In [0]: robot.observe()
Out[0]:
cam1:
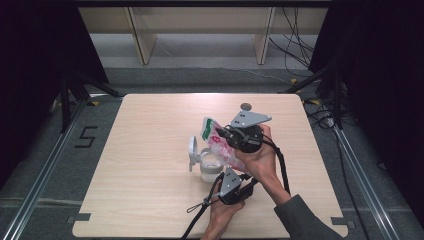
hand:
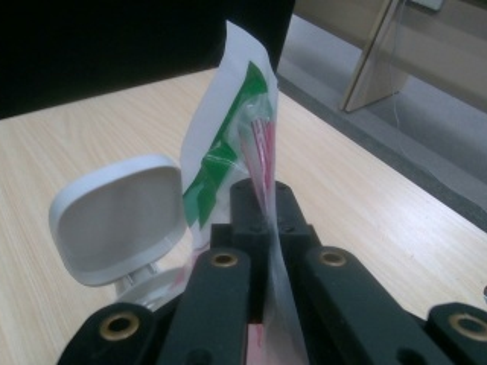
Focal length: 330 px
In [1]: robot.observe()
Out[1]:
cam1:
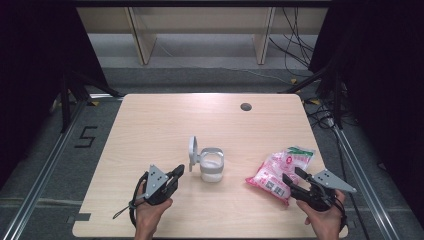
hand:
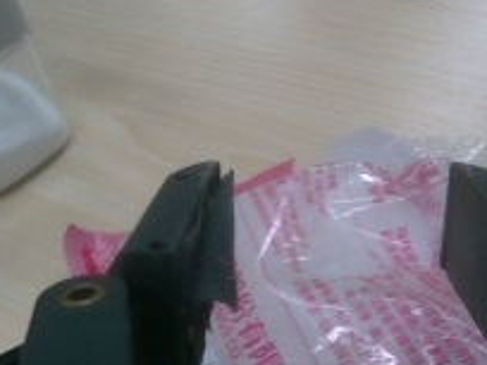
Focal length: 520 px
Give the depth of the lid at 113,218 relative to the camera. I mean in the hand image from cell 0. About 16.4 cm from the camera.
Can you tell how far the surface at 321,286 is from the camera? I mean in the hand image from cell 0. Roughly 6.3 cm from the viewpoint.
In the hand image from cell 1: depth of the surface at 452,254 10.1 cm.
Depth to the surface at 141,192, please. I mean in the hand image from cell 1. It's 26.4 cm away.
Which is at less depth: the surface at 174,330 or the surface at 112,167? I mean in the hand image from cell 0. It's the surface at 174,330.
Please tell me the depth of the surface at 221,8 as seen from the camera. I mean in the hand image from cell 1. The depth is 42.1 cm.
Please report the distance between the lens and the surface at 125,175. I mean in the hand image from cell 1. Close to 27.5 cm.
